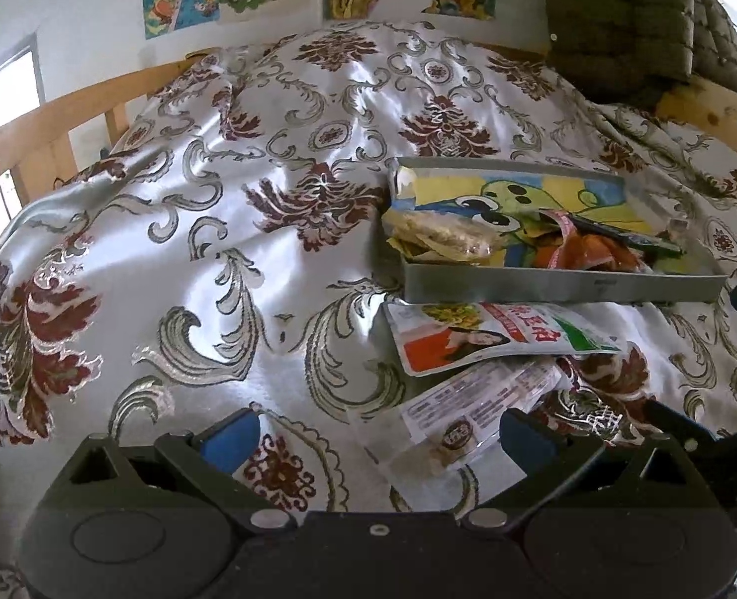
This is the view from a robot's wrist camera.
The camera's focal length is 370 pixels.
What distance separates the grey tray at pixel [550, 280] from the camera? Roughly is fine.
roughly 0.27 m

